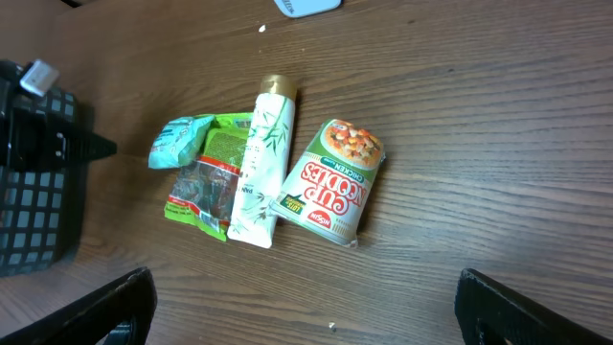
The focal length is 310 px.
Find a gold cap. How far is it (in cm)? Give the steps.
Pixel: (278, 84)
Endpoints: (262, 82), (296, 90)
Size in pixels = √((296 − 262)² + (90 − 82)²) = 35 px
Actual size ≈ 4.4 cm
Depth = focal length × actual size / size in pixels = 310 × 4.4 / 35 = 39.0 cm
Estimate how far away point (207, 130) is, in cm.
44.3
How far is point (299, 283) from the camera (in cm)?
36.5
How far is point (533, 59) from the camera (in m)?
0.294
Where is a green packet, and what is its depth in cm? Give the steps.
Pixel: (201, 199)
Endpoints: (195, 225), (218, 115)
Size in pixels = √((218 − 195)² + (225 − 115)²) = 112 px
Actual size ≈ 15.8 cm
Depth = focal length × actual size / size in pixels = 310 × 15.8 / 112 = 43.7 cm
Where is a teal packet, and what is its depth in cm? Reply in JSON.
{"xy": [177, 144], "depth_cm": 42.1}
